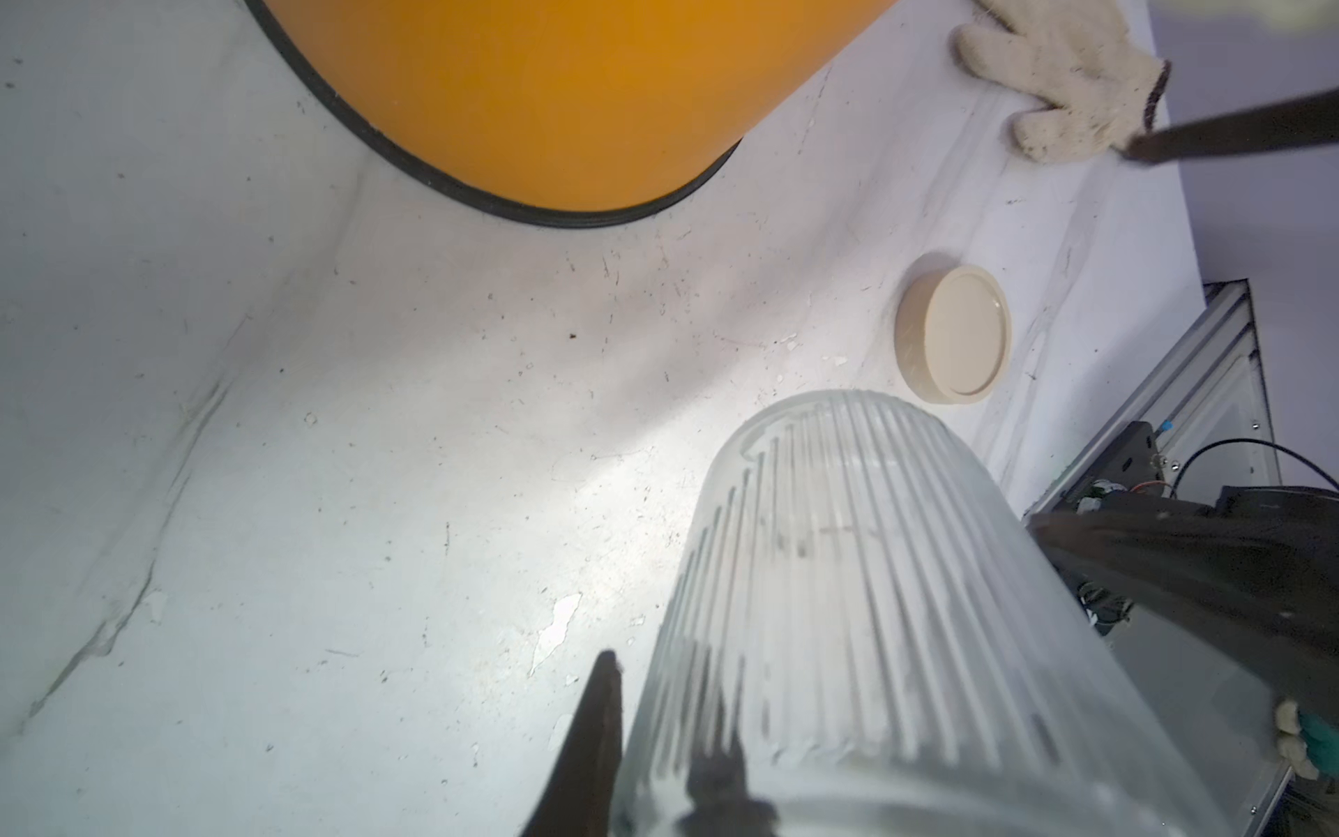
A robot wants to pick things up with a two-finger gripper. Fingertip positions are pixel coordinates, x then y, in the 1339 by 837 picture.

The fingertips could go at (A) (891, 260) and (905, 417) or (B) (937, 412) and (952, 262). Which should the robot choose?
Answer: B

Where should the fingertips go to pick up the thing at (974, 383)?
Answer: [[943, 261], [946, 412]]

